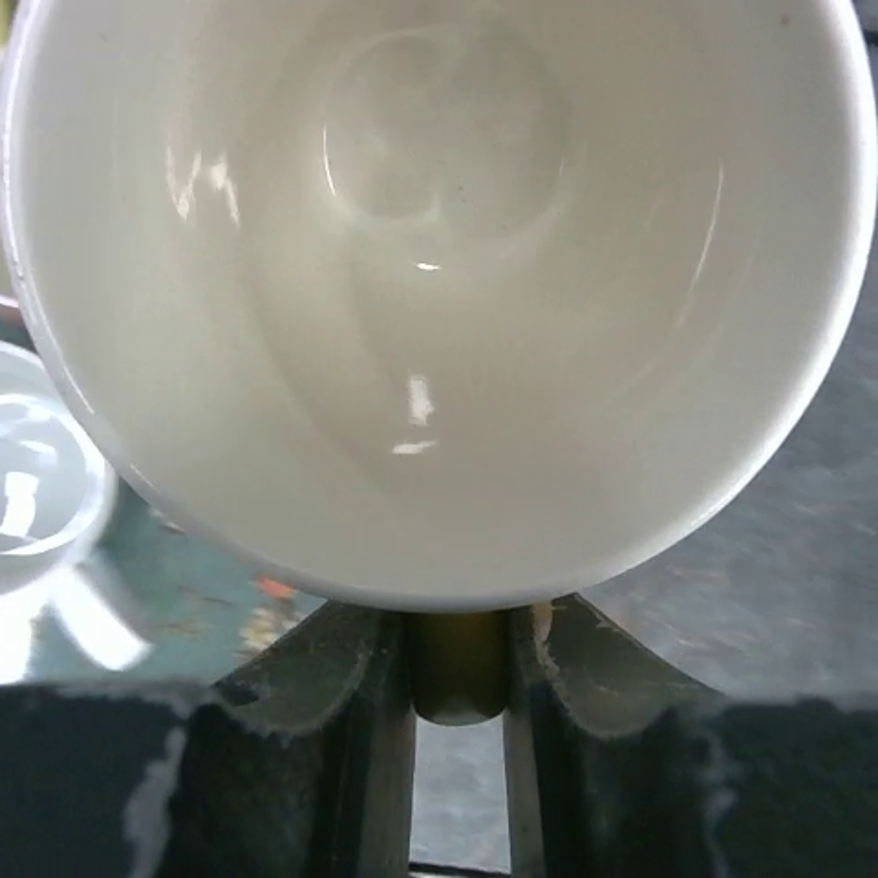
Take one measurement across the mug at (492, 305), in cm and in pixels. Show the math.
Actual size ~ 8.1 cm
Endpoints: (22, 305), (853, 305)
Size in the image = 853 - 22 = 831 px
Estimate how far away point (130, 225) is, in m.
0.086
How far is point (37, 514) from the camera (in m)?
0.322
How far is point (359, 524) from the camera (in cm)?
8.9
